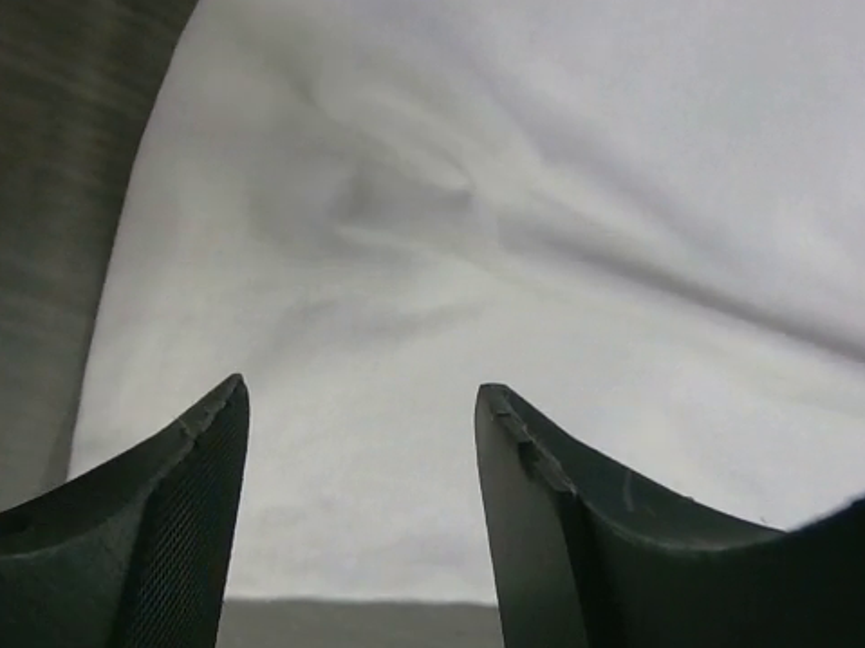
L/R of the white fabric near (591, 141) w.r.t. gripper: right
